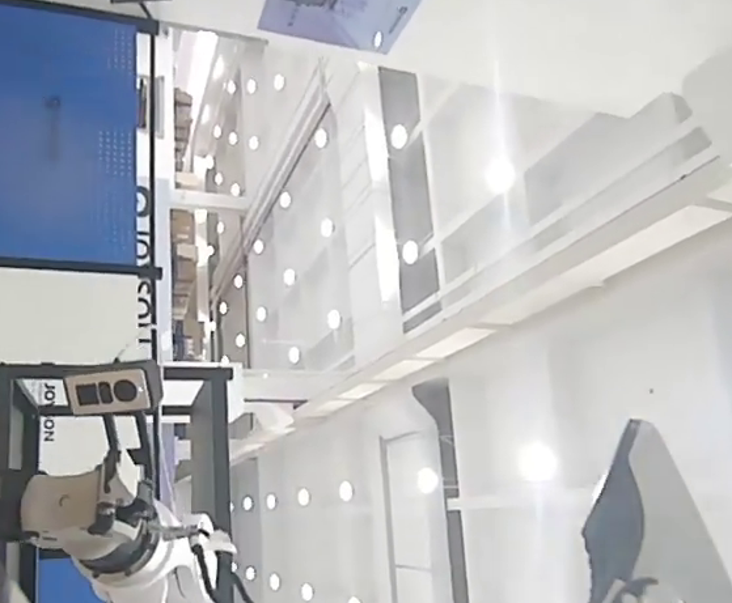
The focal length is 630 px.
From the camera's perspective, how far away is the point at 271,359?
6.493 m

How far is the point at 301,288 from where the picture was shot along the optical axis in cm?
668.5

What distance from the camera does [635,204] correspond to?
5.879 meters

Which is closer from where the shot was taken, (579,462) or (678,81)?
(678,81)

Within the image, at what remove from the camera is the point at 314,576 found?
6.175 meters

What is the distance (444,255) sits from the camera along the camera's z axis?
625.0cm

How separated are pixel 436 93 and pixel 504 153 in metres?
0.822

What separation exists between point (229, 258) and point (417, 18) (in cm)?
314.4

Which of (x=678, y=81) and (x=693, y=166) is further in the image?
(x=693, y=166)

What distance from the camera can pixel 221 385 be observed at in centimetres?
103.6

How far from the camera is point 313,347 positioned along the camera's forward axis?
6.632 meters

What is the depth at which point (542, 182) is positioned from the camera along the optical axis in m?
6.117

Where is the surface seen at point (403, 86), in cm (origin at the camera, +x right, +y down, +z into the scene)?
(35.2, -203.0, 638.2)

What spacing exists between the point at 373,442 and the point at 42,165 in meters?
4.147

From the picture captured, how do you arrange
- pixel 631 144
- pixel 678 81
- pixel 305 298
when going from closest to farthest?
pixel 678 81
pixel 631 144
pixel 305 298

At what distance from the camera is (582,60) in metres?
4.523

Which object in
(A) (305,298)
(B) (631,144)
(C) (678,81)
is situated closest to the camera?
(C) (678,81)

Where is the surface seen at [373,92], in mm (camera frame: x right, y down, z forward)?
(65, -1997, 6409)

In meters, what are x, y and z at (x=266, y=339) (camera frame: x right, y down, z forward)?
(-1.030, 0.390, 6.474)

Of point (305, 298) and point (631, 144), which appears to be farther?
point (305, 298)

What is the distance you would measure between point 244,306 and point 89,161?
3.110 metres

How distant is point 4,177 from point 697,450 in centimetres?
564.8

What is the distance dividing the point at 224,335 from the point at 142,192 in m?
2.955
